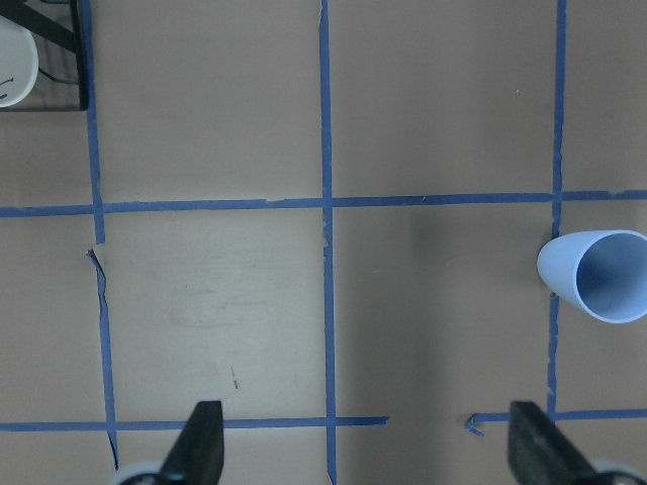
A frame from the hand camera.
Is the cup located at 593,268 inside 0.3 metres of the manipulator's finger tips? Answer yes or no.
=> No
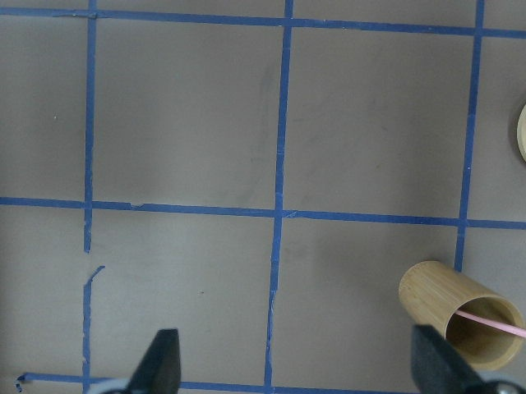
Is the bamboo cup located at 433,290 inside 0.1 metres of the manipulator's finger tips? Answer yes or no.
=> No
